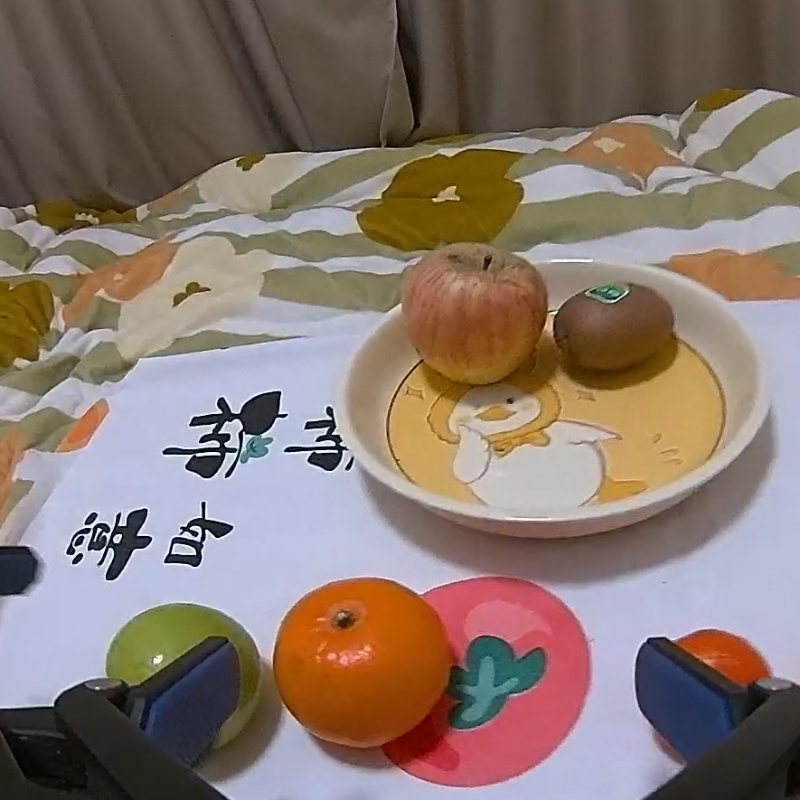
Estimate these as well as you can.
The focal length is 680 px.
Question: Between the orange seen at (363, 662) and the green round fruit seen at (157, 637), how far is it in mm? Use a full sentence.
Answer: The distance separating the green round fruit seen at (157, 637) and the orange seen at (363, 662) is roughly 69 millimetres.

Question: Can I get the width of the orange seen at (363, 662) in mm? Tell me briefly.
Answer: The orange seen at (363, 662) is approximately 57 millimetres in width.

Question: Determine whether the apple seen at (474, 303) is narrower than 100 millimetres.
Answer: Yep

